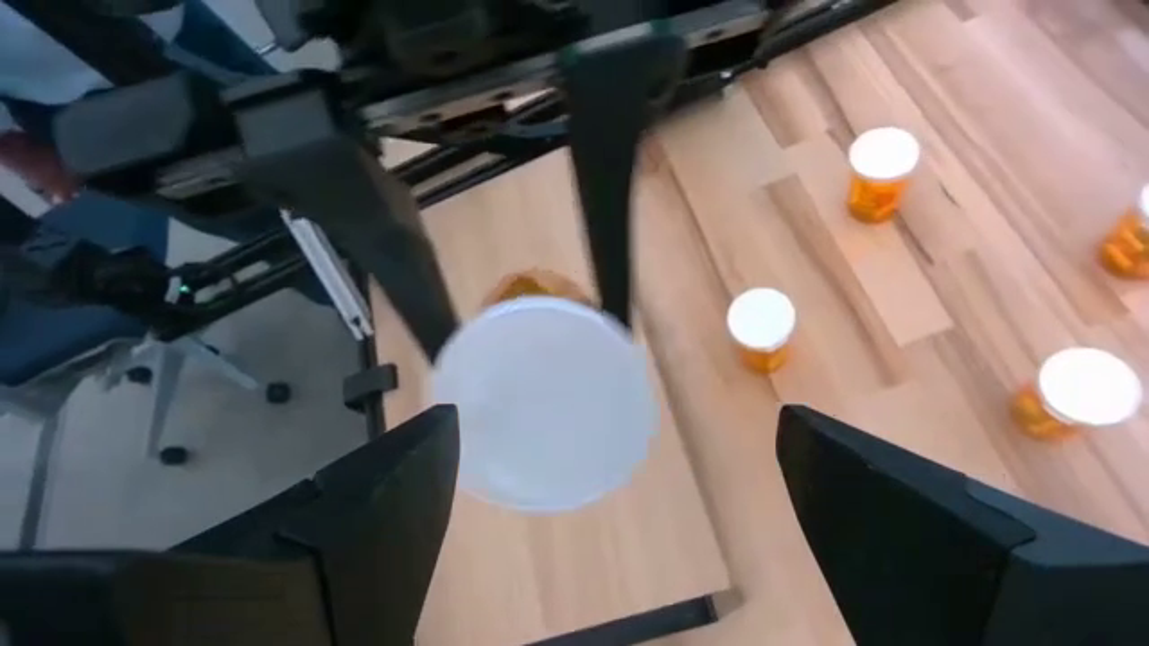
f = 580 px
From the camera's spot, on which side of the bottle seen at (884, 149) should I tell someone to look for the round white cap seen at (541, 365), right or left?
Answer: left
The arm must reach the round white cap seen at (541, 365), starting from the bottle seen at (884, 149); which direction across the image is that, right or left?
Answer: left
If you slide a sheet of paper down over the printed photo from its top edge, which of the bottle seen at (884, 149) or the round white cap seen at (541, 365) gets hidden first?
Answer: the bottle
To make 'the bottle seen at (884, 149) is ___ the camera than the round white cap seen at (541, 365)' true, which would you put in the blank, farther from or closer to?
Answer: farther from
